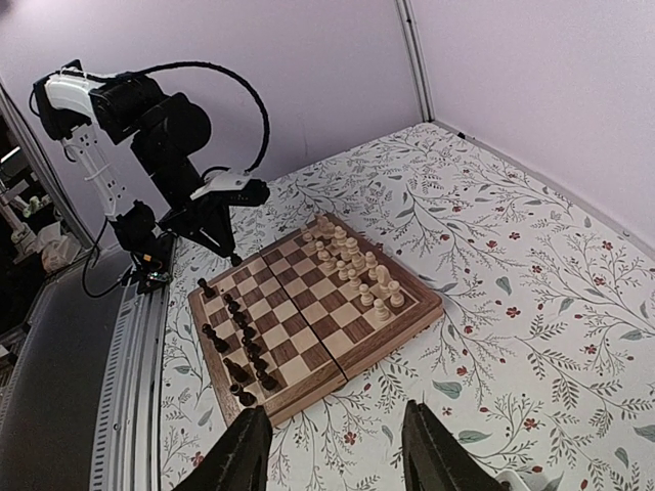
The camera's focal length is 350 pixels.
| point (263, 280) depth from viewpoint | 52 cm |
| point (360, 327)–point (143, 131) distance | 34 cm |
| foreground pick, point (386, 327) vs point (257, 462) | point (257, 462) |
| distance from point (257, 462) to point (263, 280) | 44 cm |
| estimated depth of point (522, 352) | 33 cm |
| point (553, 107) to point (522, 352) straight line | 41 cm |
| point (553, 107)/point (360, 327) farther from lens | point (553, 107) |
